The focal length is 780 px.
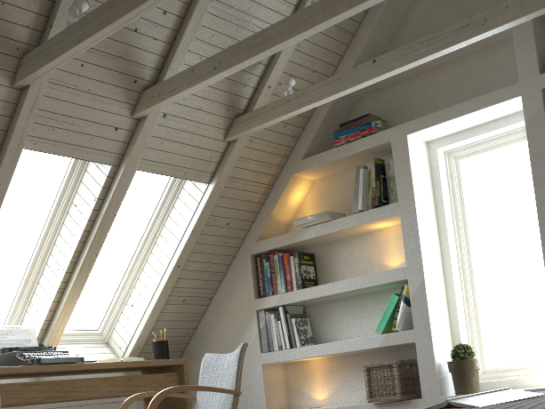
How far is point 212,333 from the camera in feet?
15.7

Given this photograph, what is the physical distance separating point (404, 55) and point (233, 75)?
0.88 metres

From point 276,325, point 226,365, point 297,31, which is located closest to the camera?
point 297,31

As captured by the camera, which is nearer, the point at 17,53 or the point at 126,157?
the point at 17,53

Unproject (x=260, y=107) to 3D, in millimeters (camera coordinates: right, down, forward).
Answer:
(-63, -483, 4112)

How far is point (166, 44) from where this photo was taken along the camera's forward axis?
11.8ft

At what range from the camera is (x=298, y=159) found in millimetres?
4487

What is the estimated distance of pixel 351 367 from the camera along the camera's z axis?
4320 millimetres

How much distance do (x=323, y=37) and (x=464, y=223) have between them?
1.20 meters

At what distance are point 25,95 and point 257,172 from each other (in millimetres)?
1510

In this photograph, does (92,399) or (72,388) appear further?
(92,399)

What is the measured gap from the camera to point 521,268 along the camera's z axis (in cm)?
393

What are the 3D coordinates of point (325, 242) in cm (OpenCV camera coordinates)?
(31, 22, 452)

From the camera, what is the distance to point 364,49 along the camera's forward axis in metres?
4.31

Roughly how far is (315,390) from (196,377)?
2.69ft

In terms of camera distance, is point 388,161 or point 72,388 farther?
point 388,161

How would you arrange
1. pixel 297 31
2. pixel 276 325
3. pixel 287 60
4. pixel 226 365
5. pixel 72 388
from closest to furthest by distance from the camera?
pixel 297 31
pixel 226 365
pixel 72 388
pixel 287 60
pixel 276 325

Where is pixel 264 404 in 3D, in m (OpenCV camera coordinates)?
(-0.05, 1.15, 4.44)

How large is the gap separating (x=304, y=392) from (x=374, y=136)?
1.53 m

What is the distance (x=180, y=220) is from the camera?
14.3 feet

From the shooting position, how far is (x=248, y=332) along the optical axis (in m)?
4.59

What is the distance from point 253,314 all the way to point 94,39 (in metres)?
2.11

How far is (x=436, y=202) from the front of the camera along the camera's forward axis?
4.11 meters
